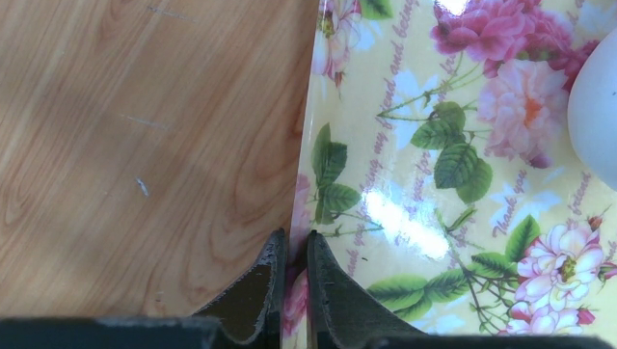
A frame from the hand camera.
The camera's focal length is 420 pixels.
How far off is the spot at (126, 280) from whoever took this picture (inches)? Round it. 6 inches, roughly.
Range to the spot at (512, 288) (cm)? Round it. Close to 16 centimeters.
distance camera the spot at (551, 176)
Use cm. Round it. About 15 centimeters from the camera.
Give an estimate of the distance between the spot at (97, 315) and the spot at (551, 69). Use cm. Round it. ~18 centimeters
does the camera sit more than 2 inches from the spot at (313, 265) Yes
